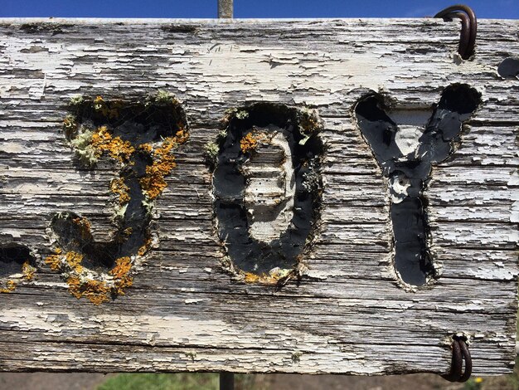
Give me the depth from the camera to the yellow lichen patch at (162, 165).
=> 10.5 in
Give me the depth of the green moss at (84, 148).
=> 10.5 in
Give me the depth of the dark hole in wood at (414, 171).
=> 10.6 in
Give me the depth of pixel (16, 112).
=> 10.6 in
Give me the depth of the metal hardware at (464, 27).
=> 10.4 in
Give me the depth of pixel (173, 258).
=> 10.6 in
